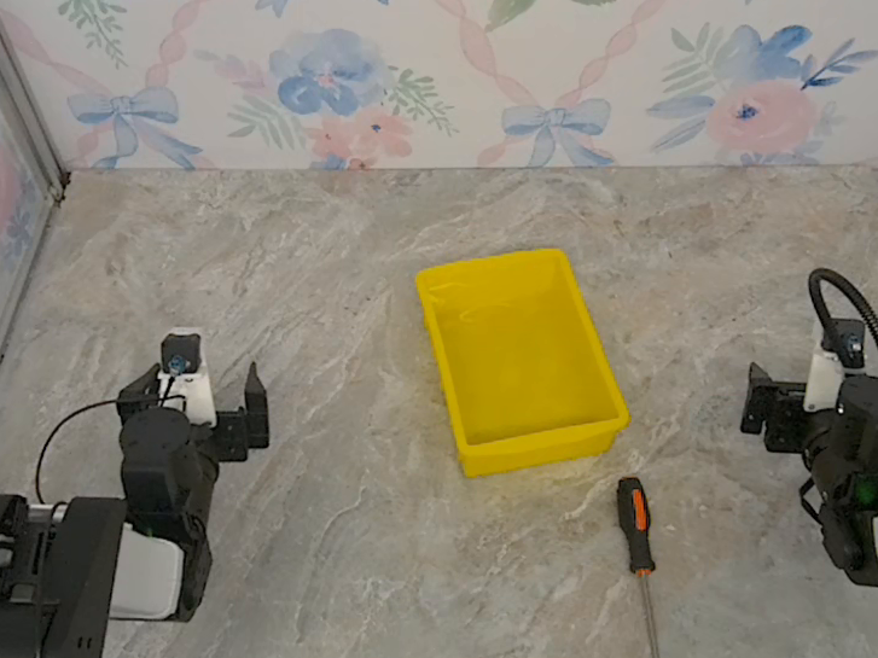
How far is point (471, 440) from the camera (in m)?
0.899
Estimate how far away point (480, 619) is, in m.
0.861
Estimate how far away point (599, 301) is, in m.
1.099
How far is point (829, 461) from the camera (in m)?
0.790
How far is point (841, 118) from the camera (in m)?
1.191
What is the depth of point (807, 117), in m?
1.192
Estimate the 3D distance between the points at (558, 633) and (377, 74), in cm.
68.5
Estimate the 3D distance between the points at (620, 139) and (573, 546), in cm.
56.4
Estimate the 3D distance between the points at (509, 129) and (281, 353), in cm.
42.9
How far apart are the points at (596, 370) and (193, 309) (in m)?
0.481
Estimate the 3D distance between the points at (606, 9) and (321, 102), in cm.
37.7
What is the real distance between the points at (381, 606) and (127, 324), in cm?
45.6
